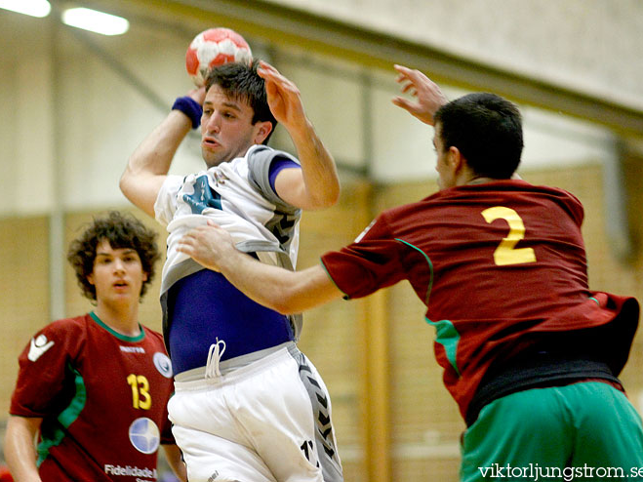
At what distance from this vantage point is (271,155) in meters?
6.25

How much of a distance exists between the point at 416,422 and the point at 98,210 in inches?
262

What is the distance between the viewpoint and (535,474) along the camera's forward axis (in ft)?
16.1

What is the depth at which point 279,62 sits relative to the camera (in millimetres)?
19334

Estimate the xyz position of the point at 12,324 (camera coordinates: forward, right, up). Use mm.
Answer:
(16680, -2779, -749)

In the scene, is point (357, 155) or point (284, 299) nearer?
point (284, 299)

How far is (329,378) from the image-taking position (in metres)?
21.7

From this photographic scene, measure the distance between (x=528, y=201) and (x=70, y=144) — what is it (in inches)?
475

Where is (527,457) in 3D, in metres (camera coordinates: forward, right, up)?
(4.93, 0.55, -0.57)

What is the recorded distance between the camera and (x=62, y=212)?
17.0 meters

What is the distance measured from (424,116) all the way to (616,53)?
14154 millimetres

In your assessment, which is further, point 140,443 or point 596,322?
point 140,443

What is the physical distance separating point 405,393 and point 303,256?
108 inches

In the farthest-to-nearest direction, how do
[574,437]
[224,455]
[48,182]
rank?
[48,182], [224,455], [574,437]

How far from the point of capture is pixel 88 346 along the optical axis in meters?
8.01

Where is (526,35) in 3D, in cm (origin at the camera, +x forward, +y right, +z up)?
(1855, 205, 205)

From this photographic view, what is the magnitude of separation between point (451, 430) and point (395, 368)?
1.18 metres

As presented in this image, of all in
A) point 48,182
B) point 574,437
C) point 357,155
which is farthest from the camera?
point 357,155

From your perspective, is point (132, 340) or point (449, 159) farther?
point (132, 340)

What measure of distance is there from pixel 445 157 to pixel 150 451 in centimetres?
290

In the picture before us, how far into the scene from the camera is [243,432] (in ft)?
19.6

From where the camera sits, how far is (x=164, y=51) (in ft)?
58.4

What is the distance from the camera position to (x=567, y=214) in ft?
18.3
